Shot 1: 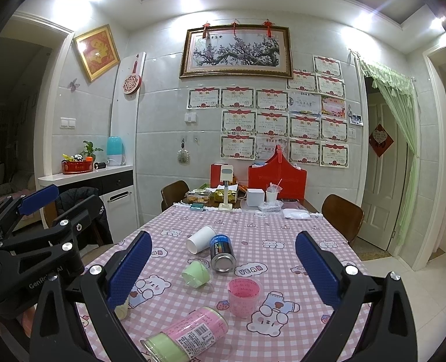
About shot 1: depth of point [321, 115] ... 49.4 in.
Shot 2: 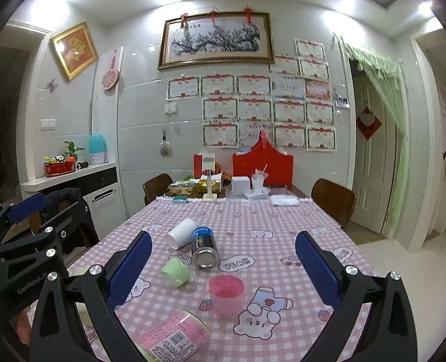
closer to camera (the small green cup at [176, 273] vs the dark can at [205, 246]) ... The small green cup.
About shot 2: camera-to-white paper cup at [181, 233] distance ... 19.1 in.
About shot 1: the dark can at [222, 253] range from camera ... 16.9 in.
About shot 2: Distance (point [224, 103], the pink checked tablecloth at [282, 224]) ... 41.1 in.
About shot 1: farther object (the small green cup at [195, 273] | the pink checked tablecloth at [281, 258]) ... The pink checked tablecloth.
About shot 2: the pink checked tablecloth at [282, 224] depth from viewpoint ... 24.6 in.
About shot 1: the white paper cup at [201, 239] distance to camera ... 20.8 in.
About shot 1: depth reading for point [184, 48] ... 52.2 in.
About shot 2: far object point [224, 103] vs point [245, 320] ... Point [224, 103].
